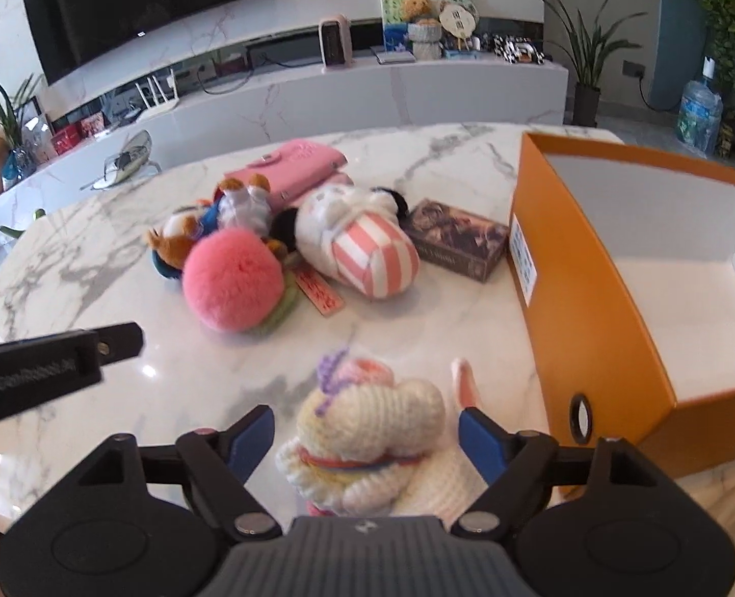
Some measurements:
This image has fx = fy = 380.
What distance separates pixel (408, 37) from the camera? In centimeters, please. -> Roughly 138.5 centimeters
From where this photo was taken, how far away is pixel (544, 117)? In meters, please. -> Roughly 1.471 meters
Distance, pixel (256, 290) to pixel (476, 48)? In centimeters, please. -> Roughly 163.5 centimeters
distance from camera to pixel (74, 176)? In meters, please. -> Roughly 1.424 meters
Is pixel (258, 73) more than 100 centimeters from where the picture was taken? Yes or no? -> Yes
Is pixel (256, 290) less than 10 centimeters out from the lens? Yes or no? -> No
